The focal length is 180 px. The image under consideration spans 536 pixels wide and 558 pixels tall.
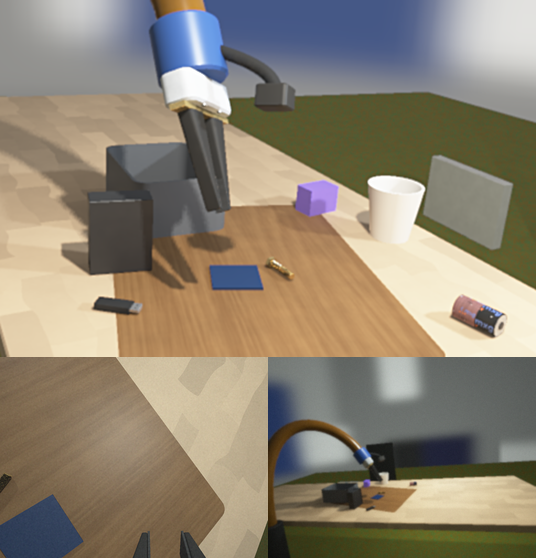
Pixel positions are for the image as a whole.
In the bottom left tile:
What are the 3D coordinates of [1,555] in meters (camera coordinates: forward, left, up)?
(0.171, 0.117, -0.087)

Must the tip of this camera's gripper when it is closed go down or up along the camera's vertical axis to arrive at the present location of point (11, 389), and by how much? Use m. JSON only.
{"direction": "up", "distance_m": 0.116}

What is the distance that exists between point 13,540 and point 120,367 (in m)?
0.219

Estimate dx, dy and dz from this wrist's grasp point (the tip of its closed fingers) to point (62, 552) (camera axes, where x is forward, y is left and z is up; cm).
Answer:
(8.1, 8.6, -4.5)

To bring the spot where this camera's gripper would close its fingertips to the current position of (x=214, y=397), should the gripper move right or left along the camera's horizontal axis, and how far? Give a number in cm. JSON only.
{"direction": "right", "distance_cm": 10.8}

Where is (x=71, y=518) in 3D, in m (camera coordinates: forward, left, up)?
(0.191, 0.063, -0.062)

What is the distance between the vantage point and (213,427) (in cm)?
26.4

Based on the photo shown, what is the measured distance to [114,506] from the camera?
205mm

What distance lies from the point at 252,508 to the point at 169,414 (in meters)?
0.189

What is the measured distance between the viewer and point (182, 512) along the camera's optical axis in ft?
0.748

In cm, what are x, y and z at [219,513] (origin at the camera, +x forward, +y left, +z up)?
(24.4, -11.8, -7.7)

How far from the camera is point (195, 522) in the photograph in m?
0.231

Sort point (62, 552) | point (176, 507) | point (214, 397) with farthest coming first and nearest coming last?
point (214, 397)
point (176, 507)
point (62, 552)

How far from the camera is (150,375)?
24.6 cm

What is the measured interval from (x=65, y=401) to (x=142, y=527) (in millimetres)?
167

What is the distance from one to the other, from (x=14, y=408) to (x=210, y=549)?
11.08 inches

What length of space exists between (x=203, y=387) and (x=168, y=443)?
111 mm

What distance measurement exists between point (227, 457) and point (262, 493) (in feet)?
0.277

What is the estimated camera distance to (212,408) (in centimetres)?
27.0

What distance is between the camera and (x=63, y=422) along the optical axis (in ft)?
0.669

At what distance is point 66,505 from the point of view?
0.192 meters

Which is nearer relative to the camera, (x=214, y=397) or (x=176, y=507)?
(x=176, y=507)

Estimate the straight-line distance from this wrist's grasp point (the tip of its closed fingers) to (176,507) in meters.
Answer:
0.132

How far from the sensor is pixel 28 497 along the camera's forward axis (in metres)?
0.183

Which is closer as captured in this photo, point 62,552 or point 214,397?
point 62,552

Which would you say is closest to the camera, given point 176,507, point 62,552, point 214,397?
point 62,552
